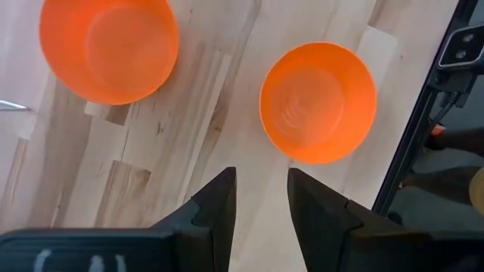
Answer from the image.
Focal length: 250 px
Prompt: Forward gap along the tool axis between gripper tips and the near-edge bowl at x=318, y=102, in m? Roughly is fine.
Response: 0.19

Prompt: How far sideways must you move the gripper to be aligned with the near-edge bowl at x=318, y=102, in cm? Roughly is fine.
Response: right by 8

